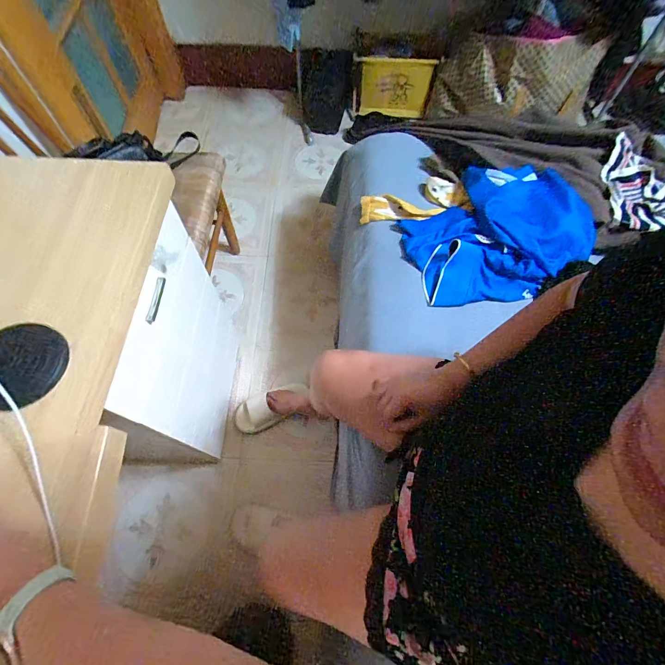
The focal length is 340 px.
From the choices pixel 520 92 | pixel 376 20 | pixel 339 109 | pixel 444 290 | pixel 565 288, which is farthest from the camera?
pixel 339 109

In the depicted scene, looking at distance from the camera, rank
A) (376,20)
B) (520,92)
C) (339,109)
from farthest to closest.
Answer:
(339,109) > (520,92) > (376,20)

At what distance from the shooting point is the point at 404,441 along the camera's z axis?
0.541 meters

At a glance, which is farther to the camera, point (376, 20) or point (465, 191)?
point (376, 20)

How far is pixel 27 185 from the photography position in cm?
60.8

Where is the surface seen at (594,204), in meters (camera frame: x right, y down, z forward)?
(0.601, -0.294, 0.790)

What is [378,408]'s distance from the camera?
0.576m

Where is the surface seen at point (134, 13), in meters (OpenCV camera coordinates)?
(-0.857, -1.382, 1.492)

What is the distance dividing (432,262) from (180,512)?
993mm

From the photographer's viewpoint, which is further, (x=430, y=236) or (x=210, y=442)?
(x=210, y=442)

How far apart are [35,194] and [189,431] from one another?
70.6cm

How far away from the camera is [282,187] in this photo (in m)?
1.470

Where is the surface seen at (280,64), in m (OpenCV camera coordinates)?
(-0.261, -1.333, 1.711)

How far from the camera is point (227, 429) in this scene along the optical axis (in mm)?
1103

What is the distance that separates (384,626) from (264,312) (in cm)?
108.5

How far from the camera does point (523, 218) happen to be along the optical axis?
786mm

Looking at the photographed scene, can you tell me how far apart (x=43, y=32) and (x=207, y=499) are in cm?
152.0

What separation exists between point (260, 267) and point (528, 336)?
1.141 meters

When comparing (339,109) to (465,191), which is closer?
(465,191)

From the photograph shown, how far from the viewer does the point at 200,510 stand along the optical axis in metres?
1.013

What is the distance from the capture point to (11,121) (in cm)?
87.9

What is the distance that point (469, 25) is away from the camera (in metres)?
1.320

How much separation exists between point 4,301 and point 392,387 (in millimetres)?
721
